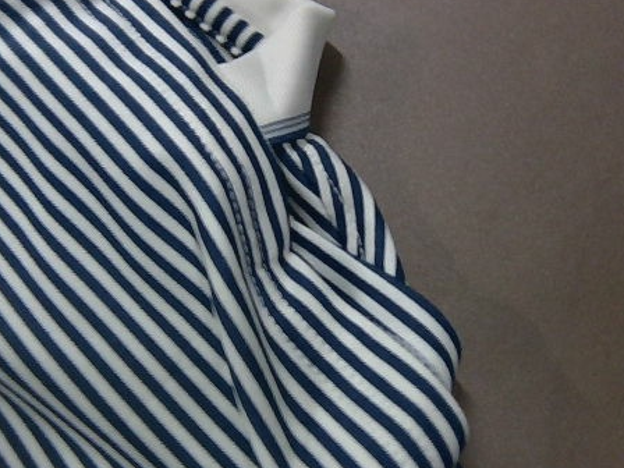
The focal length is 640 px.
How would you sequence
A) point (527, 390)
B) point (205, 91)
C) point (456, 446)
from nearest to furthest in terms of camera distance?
point (456, 446)
point (527, 390)
point (205, 91)

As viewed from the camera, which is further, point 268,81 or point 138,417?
point 268,81

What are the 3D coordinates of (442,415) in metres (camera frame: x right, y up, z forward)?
(0.031, -0.043, 0.151)

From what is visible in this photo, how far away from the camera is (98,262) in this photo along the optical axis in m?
0.179

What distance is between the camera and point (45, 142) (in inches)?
7.61

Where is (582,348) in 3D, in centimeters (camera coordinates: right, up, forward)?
(7.2, -3.1, 17.3)

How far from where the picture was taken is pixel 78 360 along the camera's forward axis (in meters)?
0.167

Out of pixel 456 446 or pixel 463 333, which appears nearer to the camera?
pixel 456 446

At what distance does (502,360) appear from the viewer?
0.174 m

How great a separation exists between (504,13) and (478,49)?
0.016 metres

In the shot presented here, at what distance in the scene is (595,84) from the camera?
0.200m

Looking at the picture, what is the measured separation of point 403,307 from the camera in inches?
6.57

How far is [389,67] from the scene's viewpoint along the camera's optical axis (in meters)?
0.209

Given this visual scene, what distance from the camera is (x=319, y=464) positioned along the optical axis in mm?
150

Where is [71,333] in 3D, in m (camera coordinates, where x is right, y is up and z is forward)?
(-0.064, -0.027, 0.170)

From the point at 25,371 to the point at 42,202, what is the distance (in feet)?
0.163

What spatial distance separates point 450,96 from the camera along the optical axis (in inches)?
8.01

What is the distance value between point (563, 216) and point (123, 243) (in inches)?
4.95

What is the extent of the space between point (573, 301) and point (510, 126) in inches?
2.22

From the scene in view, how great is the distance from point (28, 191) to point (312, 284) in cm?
9.0

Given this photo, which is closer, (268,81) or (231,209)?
(231,209)

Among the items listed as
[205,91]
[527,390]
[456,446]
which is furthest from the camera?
[205,91]

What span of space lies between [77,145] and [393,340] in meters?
0.108
